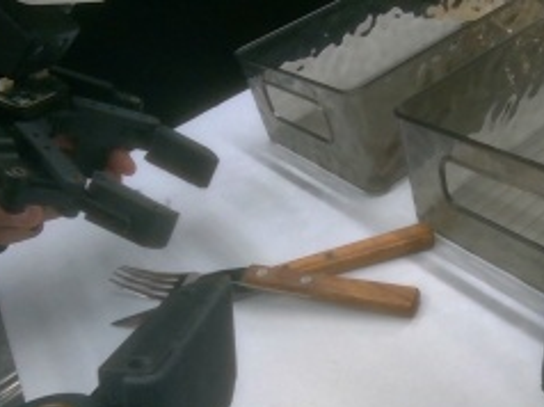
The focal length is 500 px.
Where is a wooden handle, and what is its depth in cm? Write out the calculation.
Pixel: (364, 293)
Edges: (246, 276), (416, 302)
Span in the image = sqrt((416 - 246)^2 + (302 - 276)^2) = 172 px
True span: about 9.6 cm
Distance from the camera = focal length * true span / span in the image = 500 * 9.6 / 172 = 27.9 cm
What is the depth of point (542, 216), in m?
0.282
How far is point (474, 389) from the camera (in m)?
0.222
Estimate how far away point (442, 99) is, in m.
0.274
